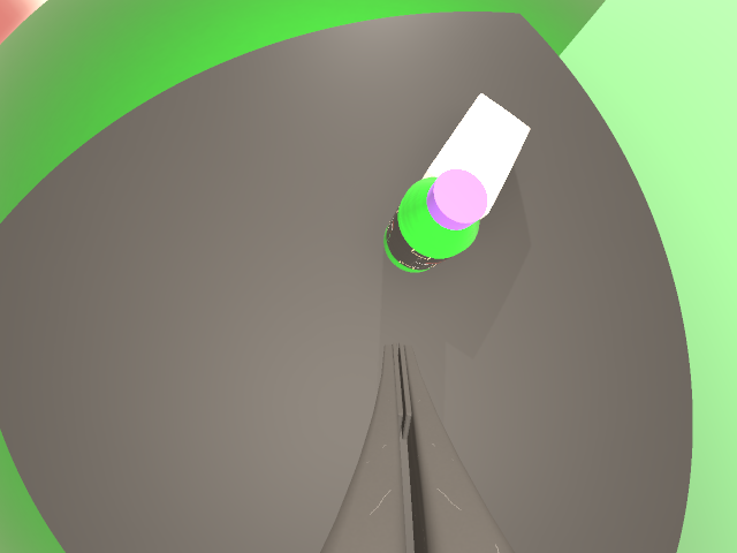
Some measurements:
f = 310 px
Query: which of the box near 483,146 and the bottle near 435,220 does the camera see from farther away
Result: box
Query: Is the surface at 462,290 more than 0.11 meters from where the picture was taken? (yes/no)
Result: Yes.
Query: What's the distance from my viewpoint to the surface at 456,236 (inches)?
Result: 6.4
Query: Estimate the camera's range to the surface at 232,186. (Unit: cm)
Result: 24.1
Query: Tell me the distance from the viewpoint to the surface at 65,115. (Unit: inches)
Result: 35.3
